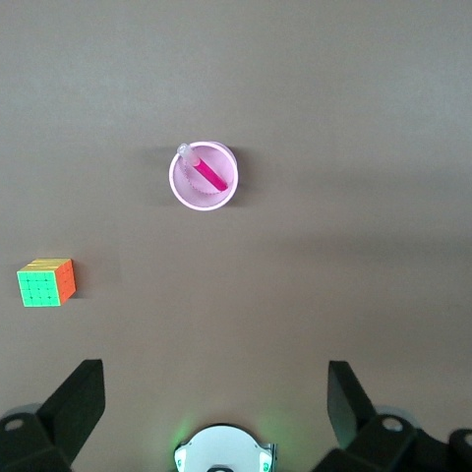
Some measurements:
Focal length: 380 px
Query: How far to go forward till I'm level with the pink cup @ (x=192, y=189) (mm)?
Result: 422 mm.
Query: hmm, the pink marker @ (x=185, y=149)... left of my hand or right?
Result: Left.
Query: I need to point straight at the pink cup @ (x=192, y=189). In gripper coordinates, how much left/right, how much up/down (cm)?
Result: 6.2 cm to the left / 10.2 cm up.
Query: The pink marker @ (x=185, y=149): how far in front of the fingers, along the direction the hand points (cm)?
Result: 33.2 cm.
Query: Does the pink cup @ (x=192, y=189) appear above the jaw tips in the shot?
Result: Yes.
